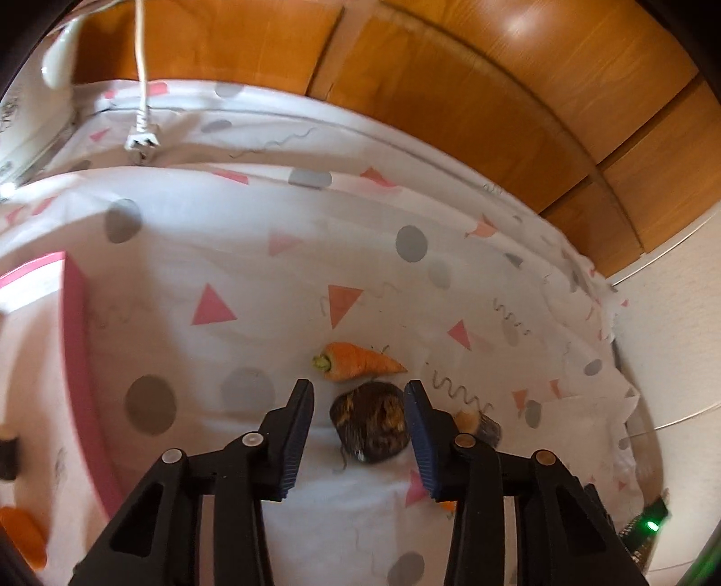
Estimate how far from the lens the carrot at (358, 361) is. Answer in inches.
5.8
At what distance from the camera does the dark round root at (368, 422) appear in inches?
5.1
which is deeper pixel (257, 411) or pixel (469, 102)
pixel (469, 102)
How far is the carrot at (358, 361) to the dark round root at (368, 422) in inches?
1.3
